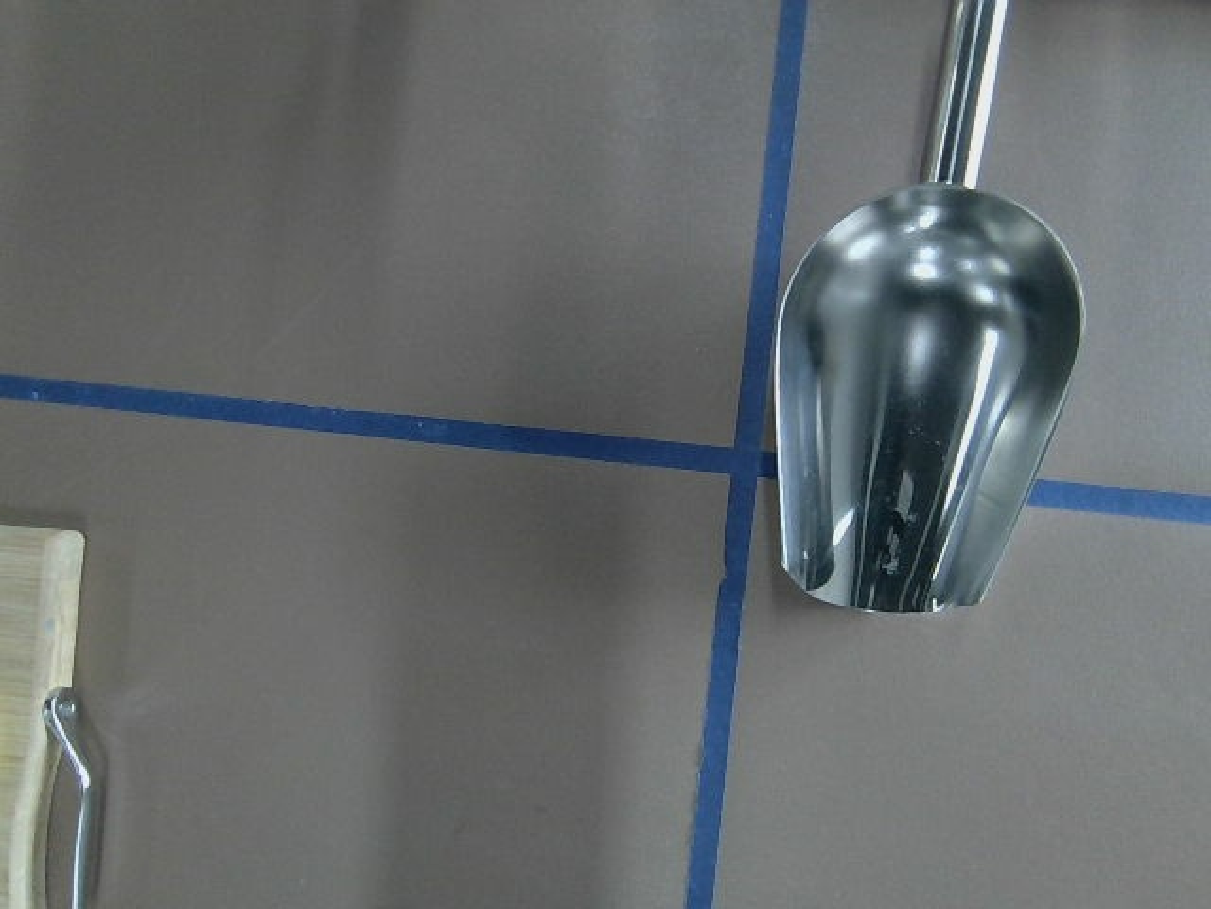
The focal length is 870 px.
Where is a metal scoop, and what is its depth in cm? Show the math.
Position in the image: (924, 408)
Opposite edges: (798, 269), (1079, 346)
Apparent size = sqrt((1079 - 798)^2 + (346 - 269)^2) = 291 px
True size: about 9.4 cm
Depth = focal length * true size / apparent size = 870 * 9.4 / 291 = 28.1 cm
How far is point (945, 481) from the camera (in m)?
0.300
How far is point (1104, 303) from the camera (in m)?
0.324
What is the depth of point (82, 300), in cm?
35.9
